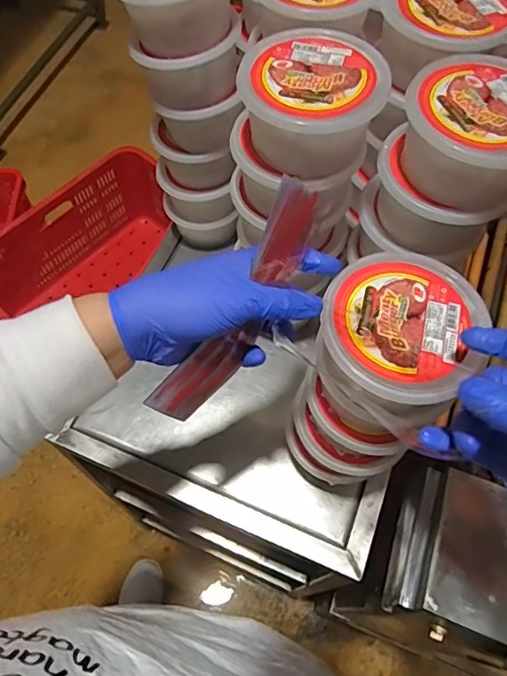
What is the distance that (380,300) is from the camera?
389mm

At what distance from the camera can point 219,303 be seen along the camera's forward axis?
31.7 centimetres

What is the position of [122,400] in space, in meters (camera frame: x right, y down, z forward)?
(-0.169, 0.080, 0.668)

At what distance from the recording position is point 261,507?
63.6 cm

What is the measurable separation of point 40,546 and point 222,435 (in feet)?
3.075

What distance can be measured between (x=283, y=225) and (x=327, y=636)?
118.8cm

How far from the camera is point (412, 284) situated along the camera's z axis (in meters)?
0.396

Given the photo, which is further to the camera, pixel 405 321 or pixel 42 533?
pixel 42 533

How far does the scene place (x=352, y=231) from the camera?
563 mm

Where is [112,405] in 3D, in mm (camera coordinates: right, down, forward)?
(-180, 87, 664)

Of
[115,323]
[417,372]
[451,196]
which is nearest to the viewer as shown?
[115,323]

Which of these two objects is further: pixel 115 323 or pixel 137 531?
pixel 137 531

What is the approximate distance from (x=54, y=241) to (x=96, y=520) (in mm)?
727

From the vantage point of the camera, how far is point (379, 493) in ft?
2.071

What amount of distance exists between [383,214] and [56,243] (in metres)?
1.026

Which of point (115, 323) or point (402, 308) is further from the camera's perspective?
point (402, 308)

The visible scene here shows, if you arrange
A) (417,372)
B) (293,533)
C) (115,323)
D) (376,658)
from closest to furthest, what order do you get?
(115,323) → (417,372) → (293,533) → (376,658)

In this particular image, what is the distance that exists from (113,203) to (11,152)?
93.0cm

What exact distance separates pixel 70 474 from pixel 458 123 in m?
1.308

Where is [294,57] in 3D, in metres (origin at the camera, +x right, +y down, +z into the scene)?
(0.034, -0.228, 0.418)

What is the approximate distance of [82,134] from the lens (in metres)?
2.071

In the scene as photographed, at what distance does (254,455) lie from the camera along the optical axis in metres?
0.656

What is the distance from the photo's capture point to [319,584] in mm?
1262
